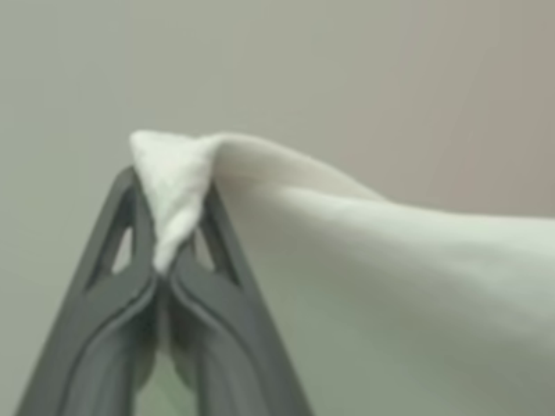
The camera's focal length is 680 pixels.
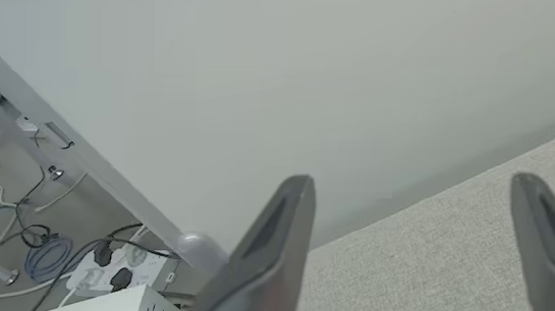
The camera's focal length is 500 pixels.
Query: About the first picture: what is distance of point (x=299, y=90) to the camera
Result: 28.1 centimetres
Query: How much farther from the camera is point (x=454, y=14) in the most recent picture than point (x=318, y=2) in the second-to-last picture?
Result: 22.6 centimetres
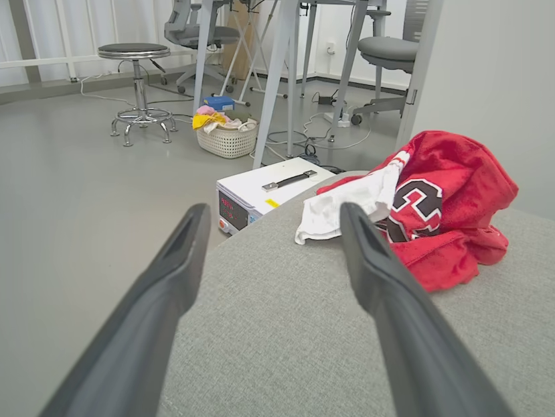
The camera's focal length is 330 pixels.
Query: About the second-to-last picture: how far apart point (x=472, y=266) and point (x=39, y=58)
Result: 43.5 centimetres
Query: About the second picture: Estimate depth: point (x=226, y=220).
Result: 67.8 centimetres
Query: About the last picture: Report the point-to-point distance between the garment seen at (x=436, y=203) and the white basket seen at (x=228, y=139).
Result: 122.3 centimetres
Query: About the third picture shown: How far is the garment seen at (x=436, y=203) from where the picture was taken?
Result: 29.5 centimetres
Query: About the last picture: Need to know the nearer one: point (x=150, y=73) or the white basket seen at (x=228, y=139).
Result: the white basket seen at (x=228, y=139)
